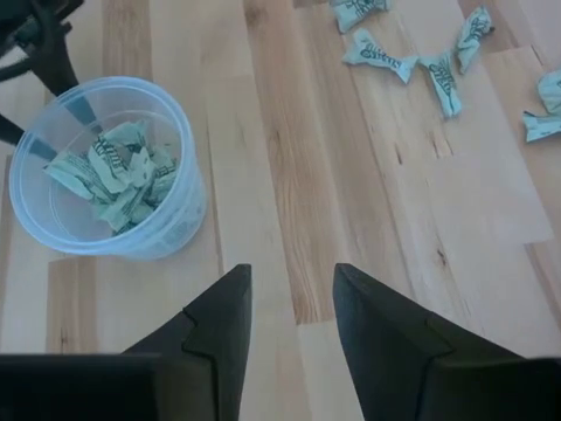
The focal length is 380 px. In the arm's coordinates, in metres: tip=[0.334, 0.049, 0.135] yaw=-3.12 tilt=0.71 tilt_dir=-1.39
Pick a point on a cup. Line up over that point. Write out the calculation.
Cup: at (104, 170)
Going straight down, the gripper lands at: (302, 316)
Offset right in the image ≈ -0.116 m
Offset up in the image ≈ 0.083 m
Image right, in the arm's axes = (cos(yaw), sin(yaw)) = (cos(-3.12), sin(-3.12)) = (-1.000, -0.022)
Image up, in the arm's axes = (-sin(yaw), cos(yaw)) = (0.022, -1.000)
Move = offset right · image right + offset up · image up = -0.116 · (-1.000, -0.022) + 0.083 · (0.022, -1.000) = (0.118, -0.080) m
Goal = tip + move = (0.334, 0.049) + (0.118, -0.080) = (0.452, -0.031) m
Length of the move = √(0.118² + (-0.080)²) = 0.143 m
Lined up already (within 0.02 m)? 0.143 ≥ 0.02, so no
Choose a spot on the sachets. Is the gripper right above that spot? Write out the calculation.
Sachets: at (431, 70)
Going straight down, the gripper lands at: (302, 316)
Offset right in the image ≈ 0.104 m
Offset up in the image ≈ 0.178 m
Image right, in the arm's axes = (cos(yaw), sin(yaw)) = (cos(-3.12), sin(-3.12)) = (-1.000, -0.022)
Image up, in the arm's axes = (-sin(yaw), cos(yaw)) = (0.022, -1.000)
Move = offset right · image right + offset up · image up = 0.104 · (-1.000, -0.022) + 0.178 · (0.022, -1.000) = (-0.100, -0.180) m
Goal = tip + move = (0.334, 0.049) + (-0.100, -0.180) = (0.234, -0.131) m
Length of the move = √((-0.100)² + (-0.180)²) = 0.206 m
Lined up (within 0.02 m)? 0.206 ≥ 0.02, so no
